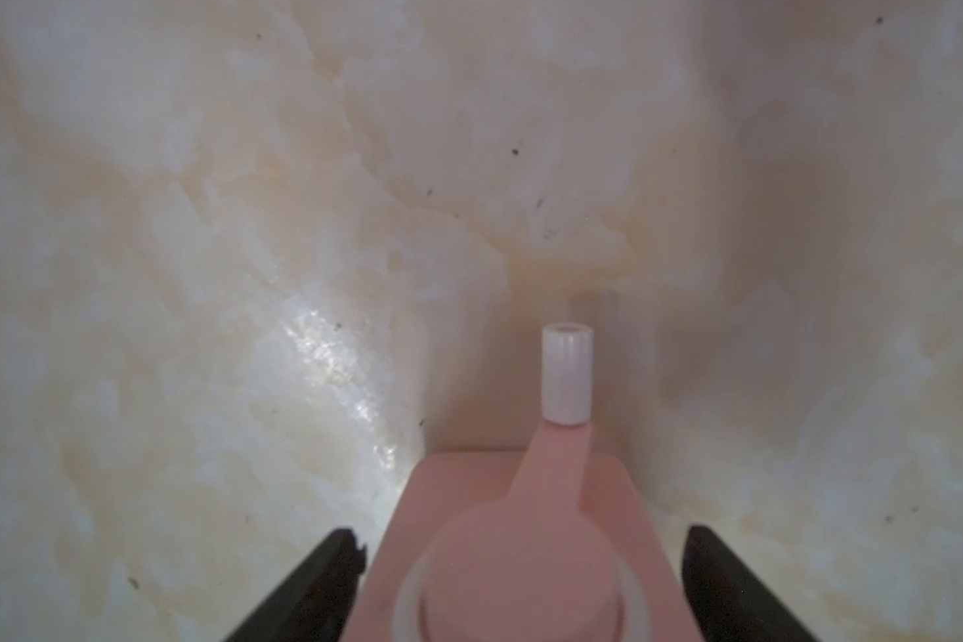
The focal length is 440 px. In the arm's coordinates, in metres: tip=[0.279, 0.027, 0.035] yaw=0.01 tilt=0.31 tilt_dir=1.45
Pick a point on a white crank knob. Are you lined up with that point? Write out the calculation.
White crank knob: at (565, 375)
Where the gripper would land: (513, 478)
Gap right in the picture: about 0.011 m
Gap up in the picture: about 0.034 m
Picture right, in the arm's axes = (cos(yaw), sin(yaw)) = (cos(0.01), sin(0.01)) = (1.000, 0.010)
Picture up, in the arm's axes = (-sin(yaw), cos(yaw)) = (-0.010, 1.000)
Move = gap right * picture right + gap up * picture up = 0.011 * (1.000, 0.010) + 0.034 * (-0.010, 1.000) = (0.011, 0.034) m
New position = tip + move = (0.279, 0.027) + (0.011, 0.034) = (0.290, 0.061) m
Length of the move = sqrt(0.011^2 + 0.034^2) = 0.036 m
Lined up (within 0.02 m)? 0.036 >= 0.02, so no
